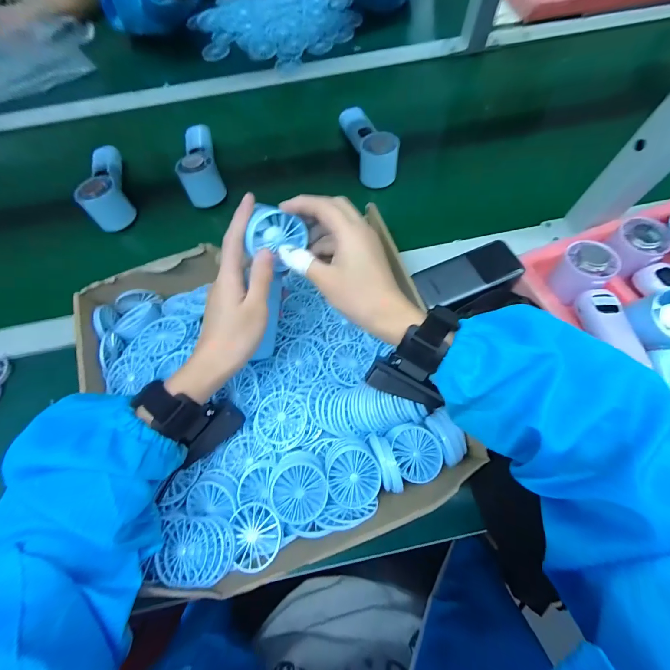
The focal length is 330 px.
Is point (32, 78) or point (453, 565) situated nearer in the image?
point (453, 565)

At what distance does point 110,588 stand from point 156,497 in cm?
6.8

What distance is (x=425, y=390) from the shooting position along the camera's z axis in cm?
29.6

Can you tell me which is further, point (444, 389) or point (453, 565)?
point (453, 565)

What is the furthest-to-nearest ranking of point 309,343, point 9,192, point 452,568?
point 9,192, point 452,568, point 309,343

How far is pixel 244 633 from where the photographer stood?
0.48m

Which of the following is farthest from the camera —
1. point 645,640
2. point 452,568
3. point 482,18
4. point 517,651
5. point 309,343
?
point 482,18

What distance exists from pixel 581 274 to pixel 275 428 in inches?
14.27

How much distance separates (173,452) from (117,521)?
58 millimetres

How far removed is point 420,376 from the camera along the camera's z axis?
0.29 metres

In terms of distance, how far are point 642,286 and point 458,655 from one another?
1.341 ft

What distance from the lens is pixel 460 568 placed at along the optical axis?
421mm

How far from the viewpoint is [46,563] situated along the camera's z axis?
8.70 inches

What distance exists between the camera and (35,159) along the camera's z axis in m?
0.84

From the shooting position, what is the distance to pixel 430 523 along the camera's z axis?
0.33 meters

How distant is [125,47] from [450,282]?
2.704 feet

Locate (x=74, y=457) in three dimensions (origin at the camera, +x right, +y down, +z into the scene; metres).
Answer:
(-0.178, 0.084, 0.227)

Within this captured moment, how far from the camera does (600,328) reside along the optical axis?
0.35 m

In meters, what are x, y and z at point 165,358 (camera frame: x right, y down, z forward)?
(-0.183, 0.026, 0.359)

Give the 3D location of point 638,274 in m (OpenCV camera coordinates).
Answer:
(0.347, -0.069, 0.381)

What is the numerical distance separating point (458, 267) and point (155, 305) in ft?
1.18

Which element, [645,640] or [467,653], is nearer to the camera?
[645,640]

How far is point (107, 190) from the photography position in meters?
0.46
